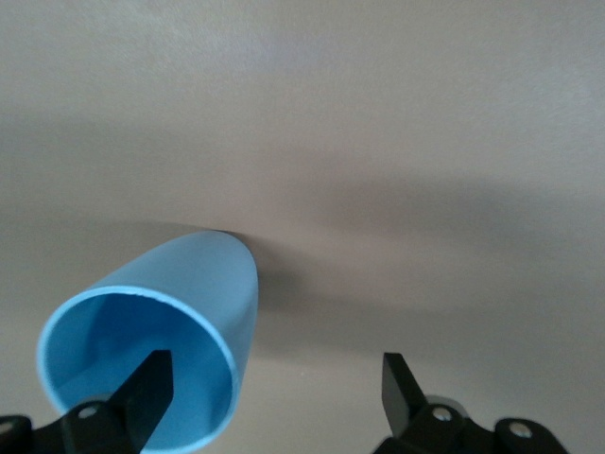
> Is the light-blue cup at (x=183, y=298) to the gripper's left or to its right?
Left, that's it.
